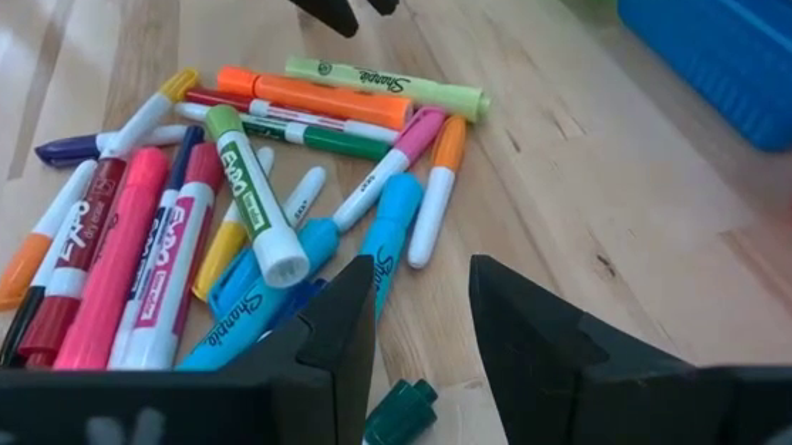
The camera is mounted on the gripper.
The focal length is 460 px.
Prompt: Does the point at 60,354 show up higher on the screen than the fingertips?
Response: No.

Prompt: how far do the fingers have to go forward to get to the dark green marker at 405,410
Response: Close to 25 millimeters.

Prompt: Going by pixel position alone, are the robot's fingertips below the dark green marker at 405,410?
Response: No.

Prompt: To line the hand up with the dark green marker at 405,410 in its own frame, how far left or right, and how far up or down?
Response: The gripper should go 1 millimeter to the left and 69 millimeters down.

